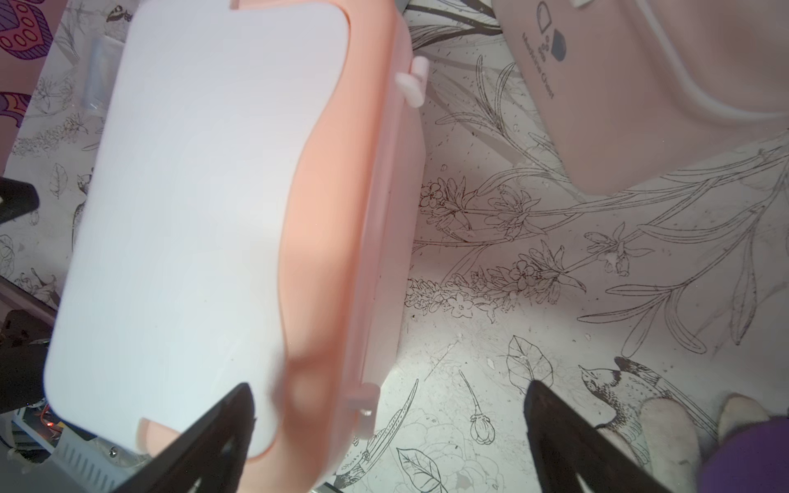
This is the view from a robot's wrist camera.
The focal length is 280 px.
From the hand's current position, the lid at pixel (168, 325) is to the left.
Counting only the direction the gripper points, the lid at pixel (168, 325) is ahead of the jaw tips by 0.03m.
